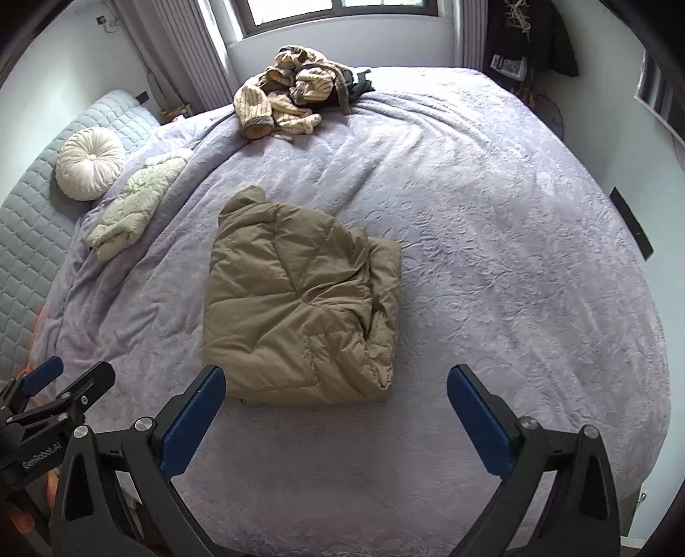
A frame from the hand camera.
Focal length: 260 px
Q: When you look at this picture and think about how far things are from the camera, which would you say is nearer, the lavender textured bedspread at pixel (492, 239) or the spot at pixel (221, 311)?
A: the spot at pixel (221, 311)
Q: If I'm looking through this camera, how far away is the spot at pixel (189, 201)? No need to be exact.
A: 63cm
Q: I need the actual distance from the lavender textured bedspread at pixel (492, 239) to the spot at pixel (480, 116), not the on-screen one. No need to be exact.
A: 56cm
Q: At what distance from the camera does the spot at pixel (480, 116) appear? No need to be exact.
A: 63cm
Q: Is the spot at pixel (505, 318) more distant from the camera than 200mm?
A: yep
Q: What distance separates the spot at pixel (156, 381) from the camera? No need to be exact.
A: 39cm
